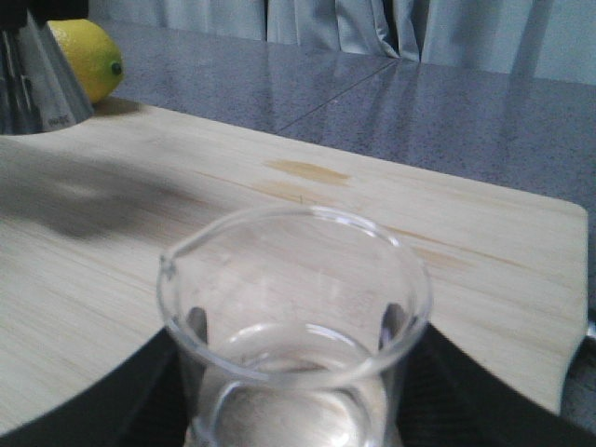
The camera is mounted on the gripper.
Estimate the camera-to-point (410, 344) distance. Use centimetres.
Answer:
9.5 cm
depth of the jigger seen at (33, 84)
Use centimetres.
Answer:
17.0 cm
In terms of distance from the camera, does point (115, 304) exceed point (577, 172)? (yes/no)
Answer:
no
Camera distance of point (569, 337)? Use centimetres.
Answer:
15.5 cm
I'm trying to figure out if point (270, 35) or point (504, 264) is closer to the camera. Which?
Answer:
point (504, 264)
